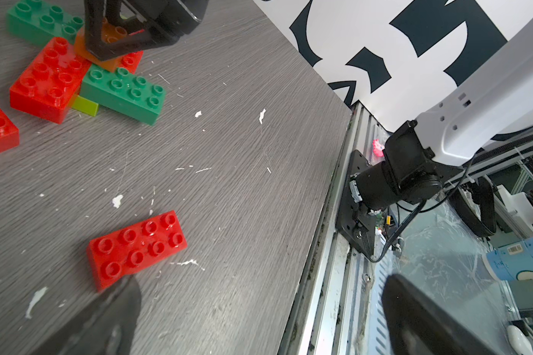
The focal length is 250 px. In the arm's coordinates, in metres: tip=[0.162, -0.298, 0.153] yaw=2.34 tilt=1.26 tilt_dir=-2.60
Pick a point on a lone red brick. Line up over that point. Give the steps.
Lone red brick: at (136, 246)
Spot straight below the gripper: (144, 336)
Gap right in the image ≈ -0.026 m
Gap up in the image ≈ 0.048 m
Image right, in the arm's axes = (cos(yaw), sin(yaw)) = (cos(2.34), sin(2.34)) = (-0.696, 0.718)
Image up, in the arm's axes = (-sin(yaw), cos(yaw)) = (-0.718, -0.696)
Move = gap right × image right + gap up × image up = -0.026 × (-0.696, 0.718) + 0.048 × (-0.718, -0.696) = (-0.016, -0.052) m
Goal = tip + move = (0.162, -0.298) + (-0.016, -0.052) = (0.146, -0.350) m
Length of the move = √((-0.016)² + (-0.052)²) = 0.054 m
Already lined up (within 0.02 m)? 0.054 ≥ 0.02, so no
